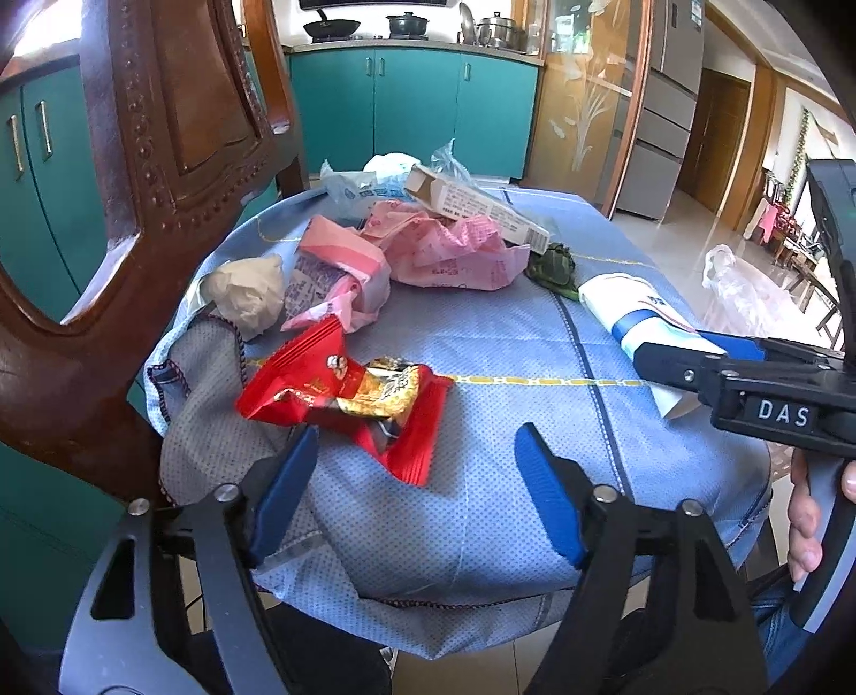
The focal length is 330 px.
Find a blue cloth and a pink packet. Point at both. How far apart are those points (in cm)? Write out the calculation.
Blue cloth: at (447, 565), depth ≈ 10.7 cm
Pink packet: at (429, 249), depth ≈ 18.7 cm
Offset in the image plane ≈ 14.2 cm
Depth offset = 18.7 − 10.7 = 8.0 cm
Distance = √(offset in the image plane² + depth offset²) = √(14.2² + 8.0²) = 16.3 cm
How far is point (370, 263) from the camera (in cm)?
16.2
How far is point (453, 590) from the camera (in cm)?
10.9
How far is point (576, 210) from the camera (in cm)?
35.1
